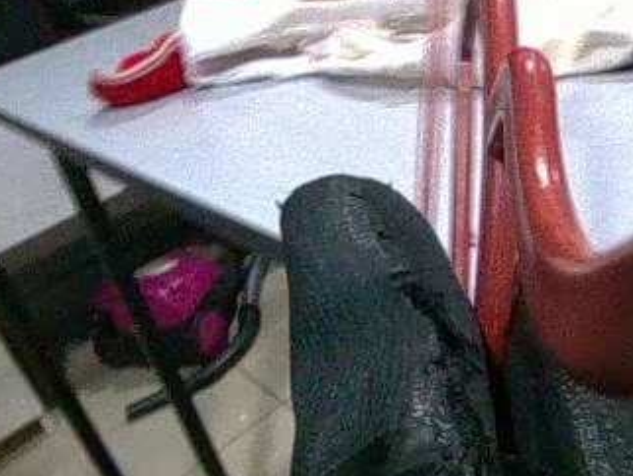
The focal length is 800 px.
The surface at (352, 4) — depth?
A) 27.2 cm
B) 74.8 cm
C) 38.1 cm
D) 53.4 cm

D

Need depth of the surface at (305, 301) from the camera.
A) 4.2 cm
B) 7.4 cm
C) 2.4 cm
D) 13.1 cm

B

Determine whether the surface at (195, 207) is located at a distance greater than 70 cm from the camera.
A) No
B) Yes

A

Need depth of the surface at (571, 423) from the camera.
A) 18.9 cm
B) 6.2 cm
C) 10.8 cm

B

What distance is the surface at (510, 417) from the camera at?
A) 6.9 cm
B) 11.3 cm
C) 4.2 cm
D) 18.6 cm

A

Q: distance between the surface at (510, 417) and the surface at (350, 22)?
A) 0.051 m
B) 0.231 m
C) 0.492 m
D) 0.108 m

C

